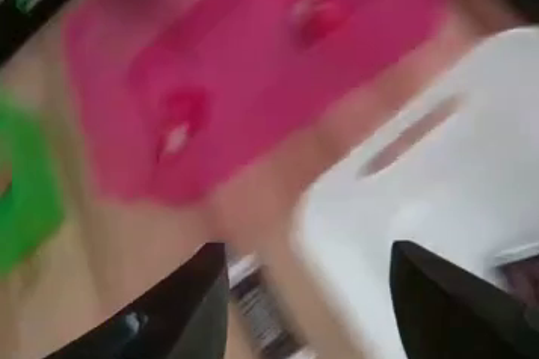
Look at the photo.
In the direction the gripper is pointing, how far off is the white basket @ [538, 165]? In mm, please. 143
How should I move, left or right, to get my gripper in line with the white basket? right
